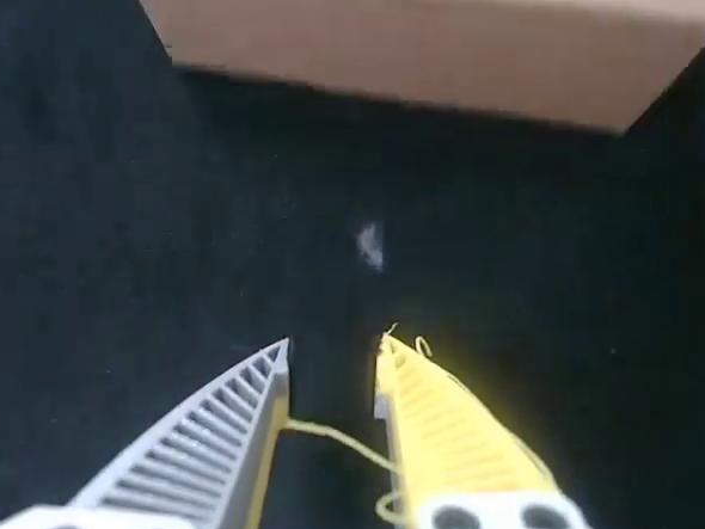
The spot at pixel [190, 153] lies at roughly 20 centimeters from the camera.
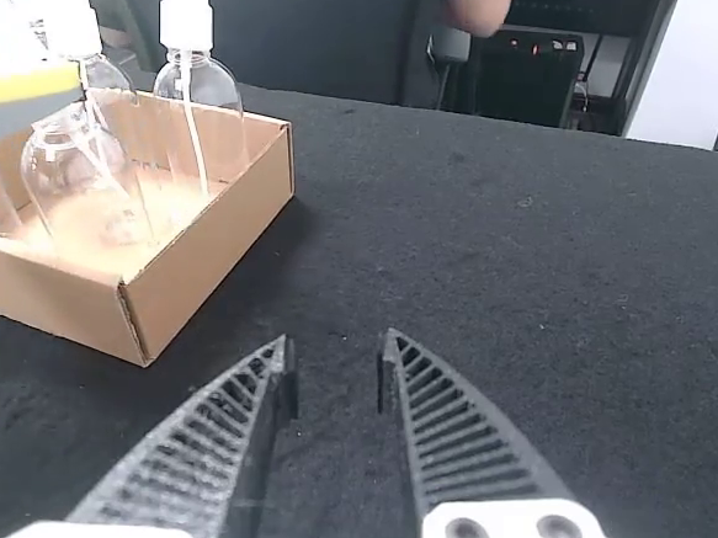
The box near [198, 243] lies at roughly 25 centimeters from the camera.
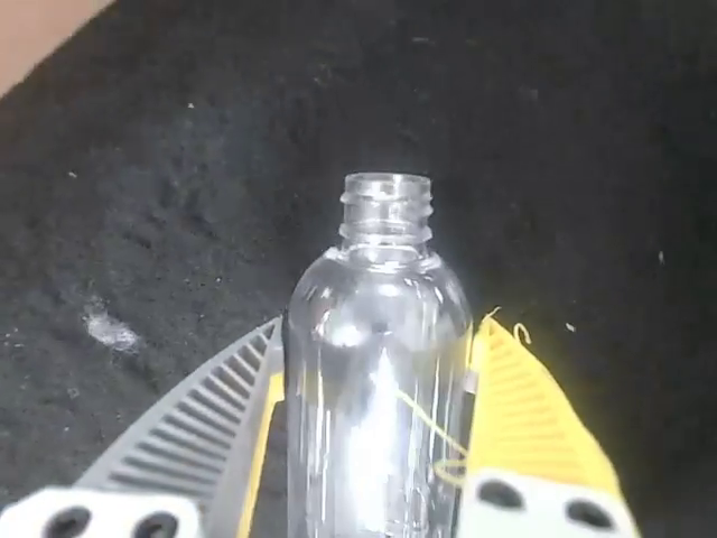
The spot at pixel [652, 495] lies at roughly 15 centimeters from the camera.
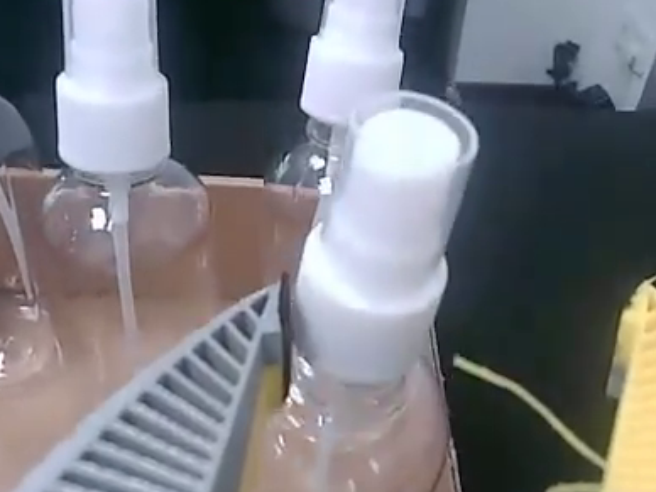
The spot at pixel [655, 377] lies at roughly 10 centimeters from the camera.
